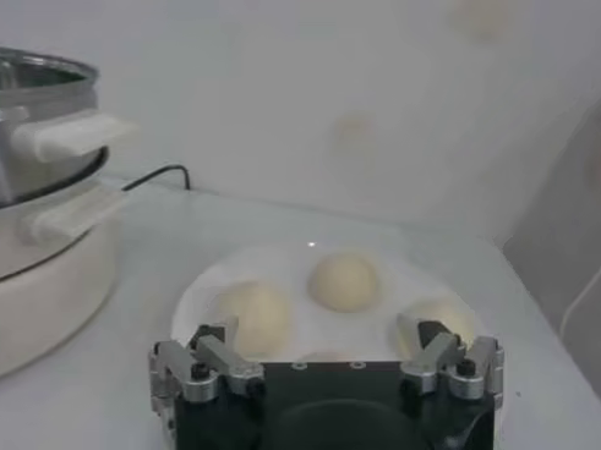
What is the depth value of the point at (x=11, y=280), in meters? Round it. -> Roughly 0.29 meters.
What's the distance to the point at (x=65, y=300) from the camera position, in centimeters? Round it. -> Roughly 34 centimeters.
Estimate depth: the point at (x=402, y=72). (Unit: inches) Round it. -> Roughly 23 inches.
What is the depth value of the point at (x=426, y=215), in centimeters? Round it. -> Roughly 66 centimeters.
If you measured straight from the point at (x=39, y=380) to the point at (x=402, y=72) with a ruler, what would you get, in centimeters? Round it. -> Roughly 57 centimeters.
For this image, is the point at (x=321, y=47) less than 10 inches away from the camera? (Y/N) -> N.
